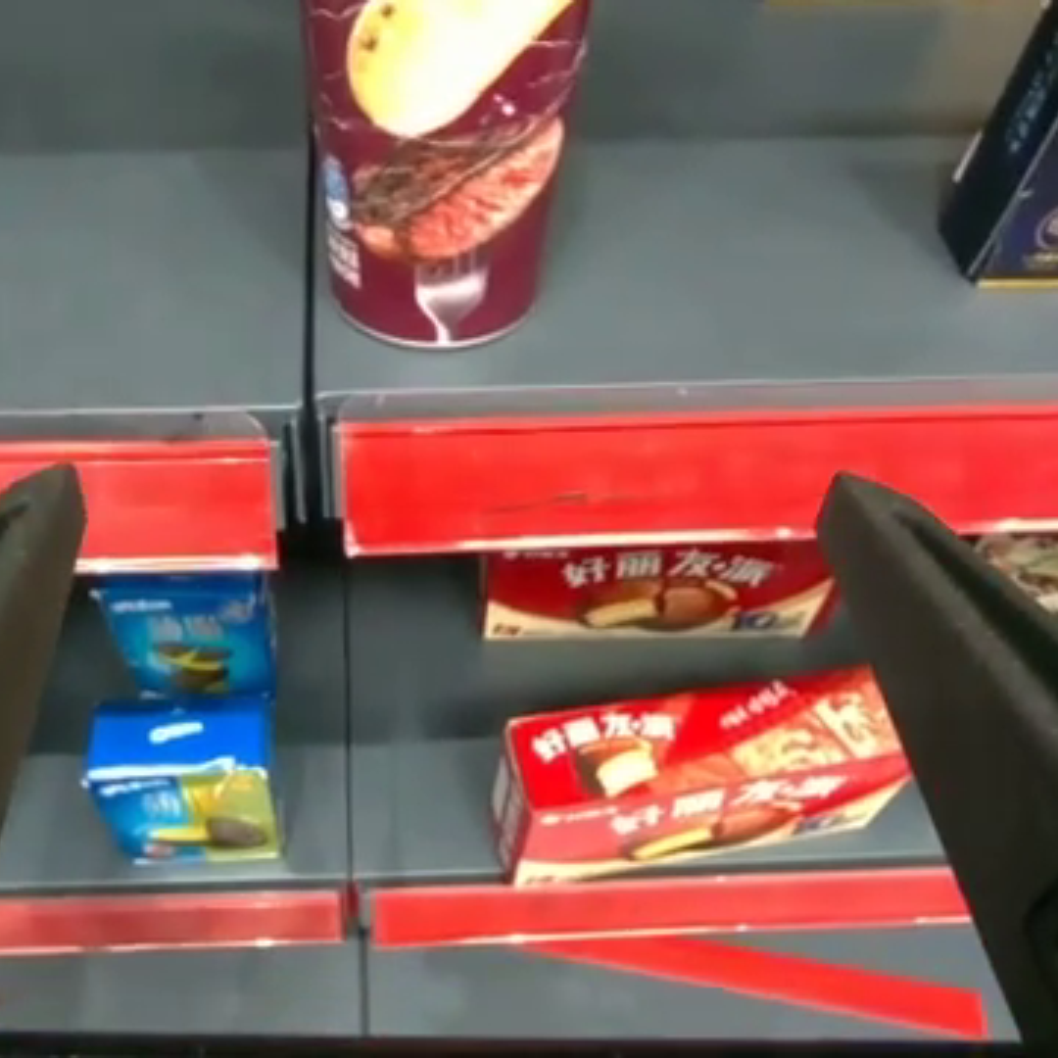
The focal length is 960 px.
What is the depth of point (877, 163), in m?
0.328
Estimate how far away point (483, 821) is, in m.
0.577
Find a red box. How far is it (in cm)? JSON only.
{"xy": [650, 780], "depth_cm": 49.2}
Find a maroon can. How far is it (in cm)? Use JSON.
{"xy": [442, 74], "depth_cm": 21.8}
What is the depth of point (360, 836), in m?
0.574
